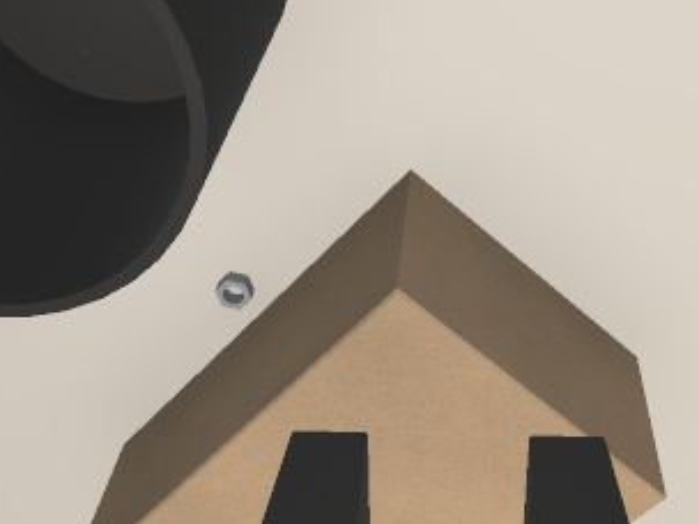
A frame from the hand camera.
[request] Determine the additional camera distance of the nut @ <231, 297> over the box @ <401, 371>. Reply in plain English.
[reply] 6.7 centimeters.
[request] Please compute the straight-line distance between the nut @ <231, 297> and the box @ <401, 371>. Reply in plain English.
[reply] Estimated: 8.4 centimeters.
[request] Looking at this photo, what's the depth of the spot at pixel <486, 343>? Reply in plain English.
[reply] That's 27.1 centimeters.
